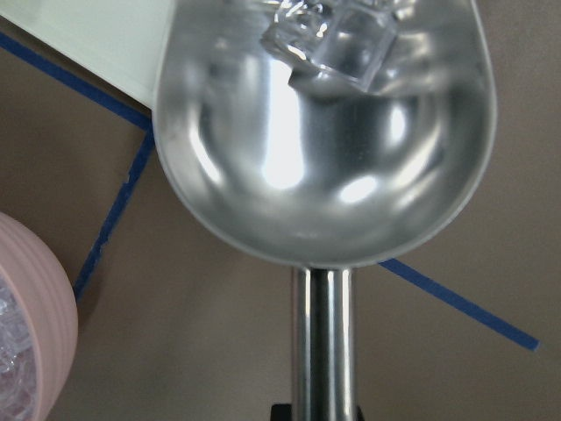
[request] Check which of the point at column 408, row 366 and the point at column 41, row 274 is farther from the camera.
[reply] point at column 408, row 366
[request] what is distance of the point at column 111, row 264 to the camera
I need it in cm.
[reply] 32.3
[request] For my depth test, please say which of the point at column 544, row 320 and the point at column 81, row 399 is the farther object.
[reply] point at column 81, row 399
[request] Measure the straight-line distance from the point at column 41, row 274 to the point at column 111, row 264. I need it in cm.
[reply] 7.2
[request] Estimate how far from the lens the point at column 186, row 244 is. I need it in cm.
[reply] 31.4
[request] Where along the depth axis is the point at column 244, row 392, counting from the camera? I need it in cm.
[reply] 33.0
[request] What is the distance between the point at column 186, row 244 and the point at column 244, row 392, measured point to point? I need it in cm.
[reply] 13.1
